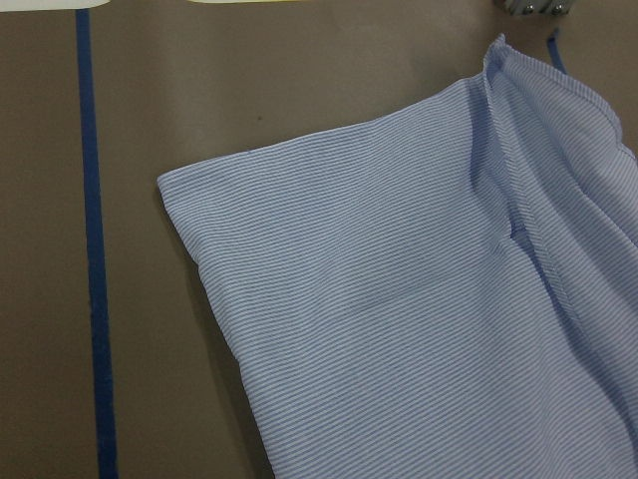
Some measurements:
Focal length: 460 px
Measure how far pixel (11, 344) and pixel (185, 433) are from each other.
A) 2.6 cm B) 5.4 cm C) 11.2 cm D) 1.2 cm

C

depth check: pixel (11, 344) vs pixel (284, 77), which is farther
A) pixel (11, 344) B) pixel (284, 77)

B

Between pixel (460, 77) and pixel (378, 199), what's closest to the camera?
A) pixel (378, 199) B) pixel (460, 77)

A

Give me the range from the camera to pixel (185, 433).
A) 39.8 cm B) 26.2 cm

B

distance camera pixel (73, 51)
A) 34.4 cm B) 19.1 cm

A

